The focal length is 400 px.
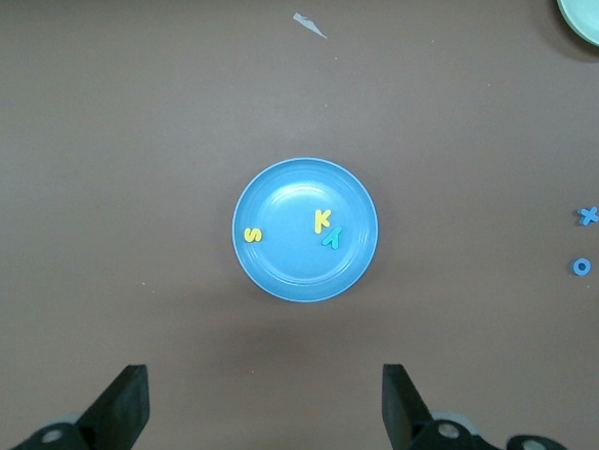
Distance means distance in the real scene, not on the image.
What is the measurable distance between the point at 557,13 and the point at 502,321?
44.0 cm

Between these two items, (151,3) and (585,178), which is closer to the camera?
(151,3)

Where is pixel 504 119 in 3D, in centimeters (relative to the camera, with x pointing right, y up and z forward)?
(28.9, 14.9, 56.2)

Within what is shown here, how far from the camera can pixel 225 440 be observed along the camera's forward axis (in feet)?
1.92

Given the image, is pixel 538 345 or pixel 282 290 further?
pixel 538 345

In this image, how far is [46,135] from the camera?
0.54 m

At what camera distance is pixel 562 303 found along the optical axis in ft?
1.92

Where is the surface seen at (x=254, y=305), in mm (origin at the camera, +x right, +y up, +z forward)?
(-65, -116, 569)

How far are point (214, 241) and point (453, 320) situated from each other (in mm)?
364

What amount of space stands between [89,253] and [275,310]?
0.908ft

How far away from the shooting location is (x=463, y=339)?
23.01 inches

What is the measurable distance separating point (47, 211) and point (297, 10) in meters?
0.45

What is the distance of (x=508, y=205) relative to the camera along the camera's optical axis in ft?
1.88

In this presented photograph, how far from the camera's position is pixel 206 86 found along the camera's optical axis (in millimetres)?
542

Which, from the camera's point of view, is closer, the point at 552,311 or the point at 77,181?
the point at 77,181

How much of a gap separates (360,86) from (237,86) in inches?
6.75

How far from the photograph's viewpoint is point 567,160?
570 millimetres

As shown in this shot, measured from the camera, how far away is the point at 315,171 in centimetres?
54.5

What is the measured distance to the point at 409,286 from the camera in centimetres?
57.5

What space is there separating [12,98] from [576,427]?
3.100ft

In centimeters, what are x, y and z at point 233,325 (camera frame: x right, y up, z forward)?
(-9.5, -14.5, 57.1)
